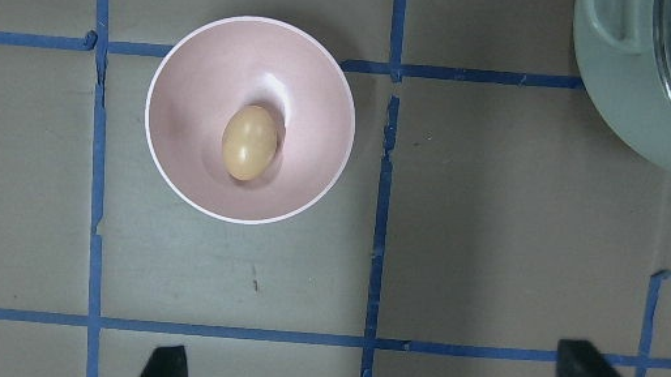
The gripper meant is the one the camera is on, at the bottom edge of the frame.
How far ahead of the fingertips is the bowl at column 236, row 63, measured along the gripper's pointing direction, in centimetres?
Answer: 33.3 centimetres along the approach axis.
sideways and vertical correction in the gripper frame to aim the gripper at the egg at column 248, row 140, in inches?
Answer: The sideways and vertical offset from the gripper's axis to the egg at column 248, row 140 is 2.7 inches left and 1.1 inches up.
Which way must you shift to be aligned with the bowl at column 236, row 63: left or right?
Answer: Left!
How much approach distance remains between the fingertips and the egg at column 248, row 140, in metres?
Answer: 0.307 metres along the approach axis.
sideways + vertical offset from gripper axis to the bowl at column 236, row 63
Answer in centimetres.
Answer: To center the bowl at column 236, row 63 on the tool axis, the gripper moves 8.0 centimetres left and 8.7 centimetres up.
